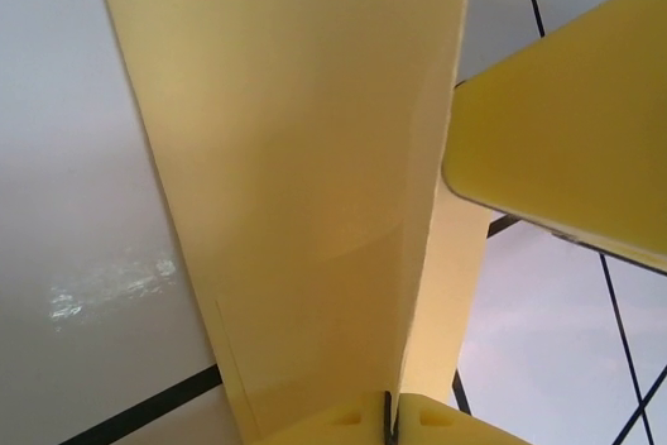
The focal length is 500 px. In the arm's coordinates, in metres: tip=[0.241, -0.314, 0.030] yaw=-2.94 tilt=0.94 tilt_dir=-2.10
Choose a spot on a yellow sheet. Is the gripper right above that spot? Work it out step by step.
Yellow sheet: pixel (289, 57)
Where the gripper would land: (322, 405)
Offset right in the image ≈ -0.018 m
Offset up in the image ≈ 0.072 m
Image right, in the arm's axes = (cos(yaw), sin(yaw)) = (cos(-2.94), sin(-2.94)) = (-0.980, -0.200)
Image up, in the arm's axes = (-sin(yaw), cos(yaw)) = (0.200, -0.980)
Move = offset right · image right + offset up · image up = -0.018 · (-0.980, -0.200) + 0.072 · (0.200, -0.980) = (0.032, -0.067) m
Target = tip + move = (0.241, -0.314) + (0.032, -0.067) = (0.273, -0.381) m
Length of the move = √(0.032² + (-0.067)²) = 0.074 m
Lined up (within 0.02 m)? 0.074 ≥ 0.02, so no
